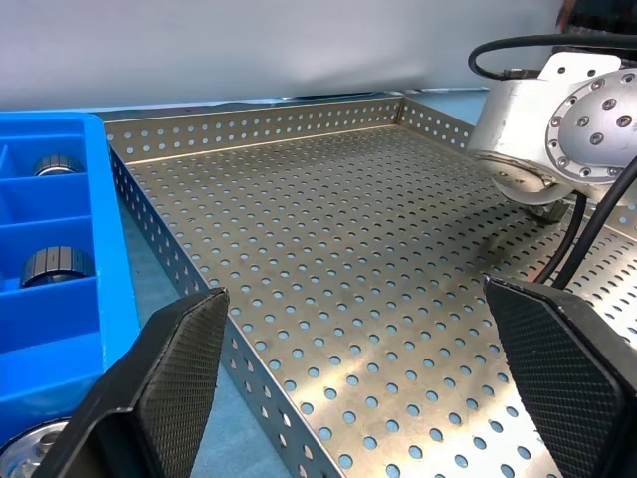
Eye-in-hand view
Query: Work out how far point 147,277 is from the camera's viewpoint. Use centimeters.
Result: about 25.8cm
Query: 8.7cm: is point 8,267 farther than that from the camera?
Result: yes
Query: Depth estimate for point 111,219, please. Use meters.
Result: about 0.198m
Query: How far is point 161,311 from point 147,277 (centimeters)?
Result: about 19.3cm
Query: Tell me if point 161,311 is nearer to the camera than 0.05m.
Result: no
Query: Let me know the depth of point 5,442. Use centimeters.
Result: about 13.8cm
